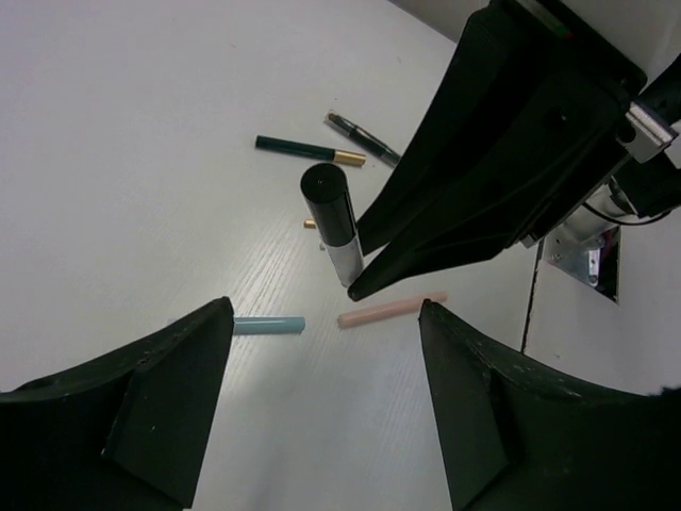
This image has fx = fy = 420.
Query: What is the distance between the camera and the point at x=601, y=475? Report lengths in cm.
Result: 5.1 cm
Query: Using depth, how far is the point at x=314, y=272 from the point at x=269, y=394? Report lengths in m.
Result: 0.130 m
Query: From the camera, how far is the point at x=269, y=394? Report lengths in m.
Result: 0.375 m
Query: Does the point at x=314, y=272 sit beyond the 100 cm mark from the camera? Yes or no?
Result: No
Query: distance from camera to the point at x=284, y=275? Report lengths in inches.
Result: 16.8 in
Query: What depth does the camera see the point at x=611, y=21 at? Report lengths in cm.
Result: 12.8 cm
